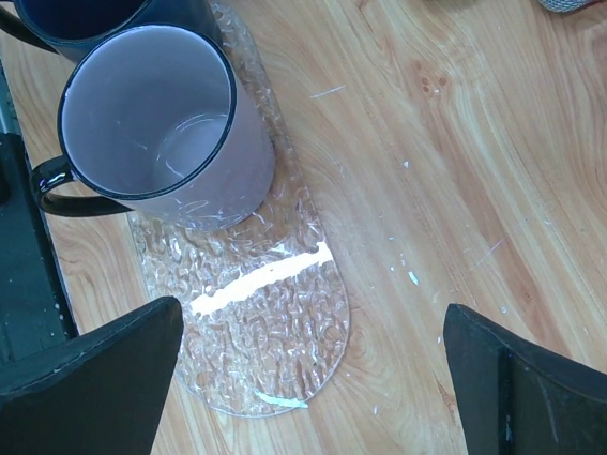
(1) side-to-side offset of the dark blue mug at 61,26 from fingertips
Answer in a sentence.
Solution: Measured left/right from the fingertips, the dark blue mug at 61,26 sits 14.5 centimetres to the left.
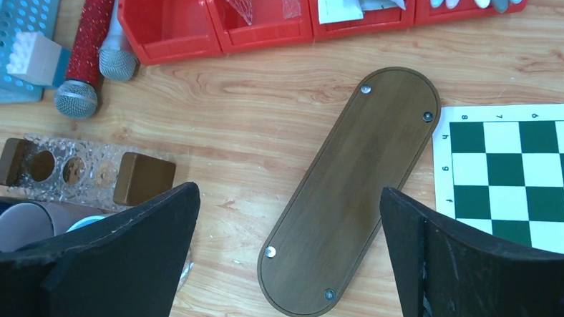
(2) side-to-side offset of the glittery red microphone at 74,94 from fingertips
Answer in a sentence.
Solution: Measured left/right from the fingertips, the glittery red microphone at 74,94 sits 30.2 centimetres to the left.
